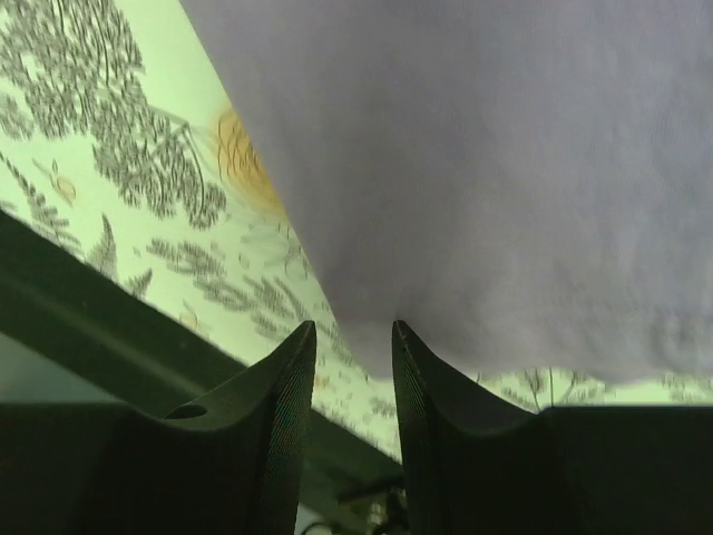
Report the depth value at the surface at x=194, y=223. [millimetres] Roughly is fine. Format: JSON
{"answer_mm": 155}
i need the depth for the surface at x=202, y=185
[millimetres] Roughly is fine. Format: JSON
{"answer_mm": 142}
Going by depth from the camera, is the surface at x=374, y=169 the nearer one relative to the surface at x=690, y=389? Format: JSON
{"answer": true}
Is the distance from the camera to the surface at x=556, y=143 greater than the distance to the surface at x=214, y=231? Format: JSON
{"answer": false}
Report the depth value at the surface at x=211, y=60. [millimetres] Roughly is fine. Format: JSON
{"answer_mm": 113}
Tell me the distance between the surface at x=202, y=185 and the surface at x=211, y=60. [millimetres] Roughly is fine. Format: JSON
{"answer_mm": 42}
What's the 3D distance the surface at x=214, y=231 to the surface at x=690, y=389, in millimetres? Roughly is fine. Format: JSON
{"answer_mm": 169}
